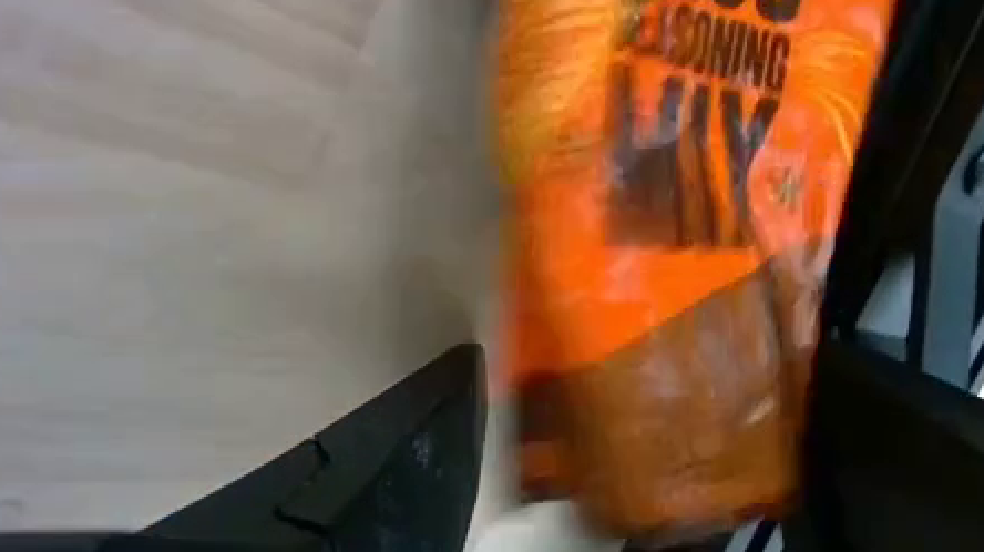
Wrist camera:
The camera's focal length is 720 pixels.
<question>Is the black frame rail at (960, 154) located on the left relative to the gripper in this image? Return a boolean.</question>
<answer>False</answer>
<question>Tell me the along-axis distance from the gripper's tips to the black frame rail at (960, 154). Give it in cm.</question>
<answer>Roughly 2.3 centimeters ahead of the tips.</answer>
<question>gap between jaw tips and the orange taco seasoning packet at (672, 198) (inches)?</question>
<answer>Around 1.4 inches, I'd say.</answer>
